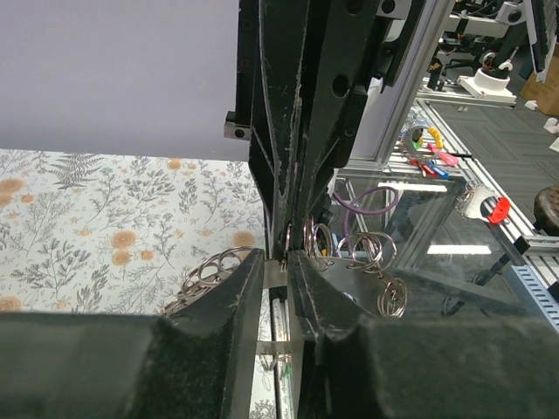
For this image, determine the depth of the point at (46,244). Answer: ~54.3 centimeters
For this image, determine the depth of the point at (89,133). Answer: ~75.0 centimeters
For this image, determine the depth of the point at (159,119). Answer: ~74.2 centimeters
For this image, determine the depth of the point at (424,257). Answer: ~63.8 centimeters
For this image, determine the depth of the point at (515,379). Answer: ~3.0 centimeters
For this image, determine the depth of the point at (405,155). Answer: ~88.8 centimeters
